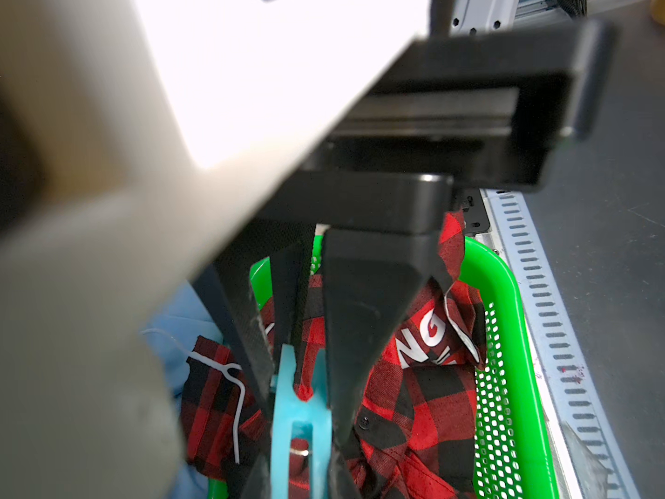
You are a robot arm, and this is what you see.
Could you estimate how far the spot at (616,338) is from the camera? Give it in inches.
13.9 inches
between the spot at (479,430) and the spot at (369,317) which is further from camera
The spot at (479,430)
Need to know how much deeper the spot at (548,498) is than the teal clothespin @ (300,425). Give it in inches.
5.5 inches
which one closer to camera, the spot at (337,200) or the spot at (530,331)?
The spot at (337,200)
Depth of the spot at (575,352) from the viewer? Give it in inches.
13.8 inches
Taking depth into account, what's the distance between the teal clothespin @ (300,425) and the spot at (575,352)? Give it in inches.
14.9 inches
